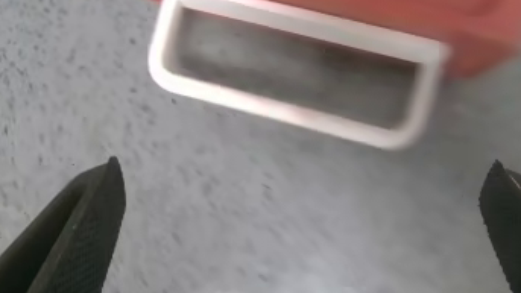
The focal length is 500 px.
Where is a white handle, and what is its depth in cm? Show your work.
Location: (365, 37)
Opposite edges: (155, 31), (432, 100)
Size in pixels = √((432 - 155)² + (100 - 31)²) = 285 px
Actual size ≈ 14.8 cm
Distance = focal length · actual size / size in pixels = 500 · 14.8 / 285 = 26.0 cm
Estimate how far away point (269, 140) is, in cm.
30.0
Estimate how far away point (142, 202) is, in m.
0.313
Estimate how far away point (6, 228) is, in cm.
32.6
